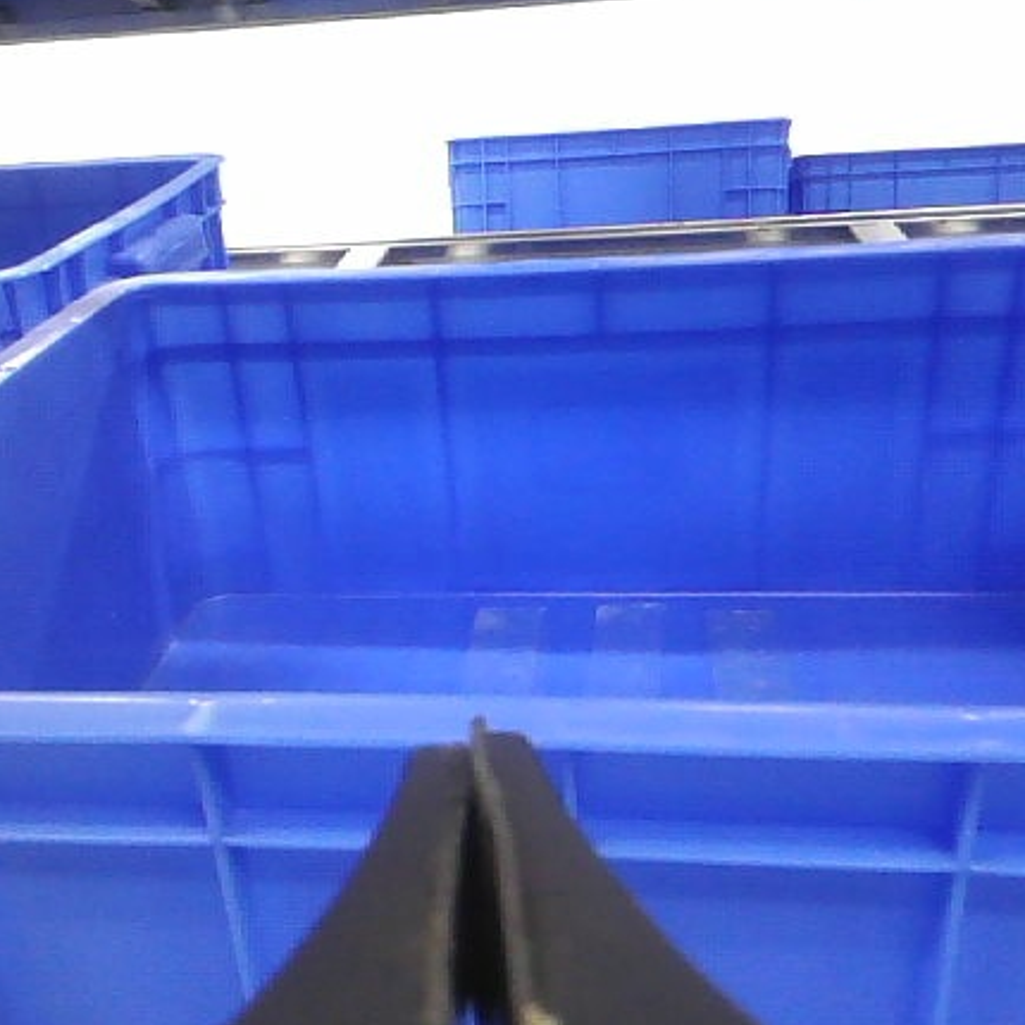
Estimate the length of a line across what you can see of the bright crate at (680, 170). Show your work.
True span ≈ 42.0 cm
Edge pixels: (451, 186), (786, 166)
Span in the image = √((786 − 451)² + (186 − 166)²) = 336 px
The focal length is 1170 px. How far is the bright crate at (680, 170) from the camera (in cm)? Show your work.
Depth = focal length × true span / span in the image = 1170 × 42.0 / 336 = 146.2 cm
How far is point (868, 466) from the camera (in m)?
0.50
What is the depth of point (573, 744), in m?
0.21
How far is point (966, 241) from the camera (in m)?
0.47
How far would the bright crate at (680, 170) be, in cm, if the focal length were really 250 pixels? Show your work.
Depth = focal length × true span / span in the image = 250 × 42.0 / 336 = 31.2 cm
